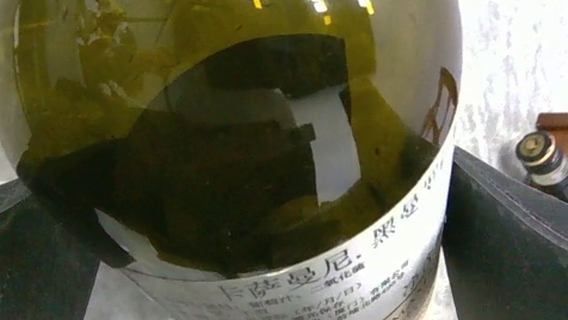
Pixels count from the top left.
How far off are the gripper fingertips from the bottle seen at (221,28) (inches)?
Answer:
3.6
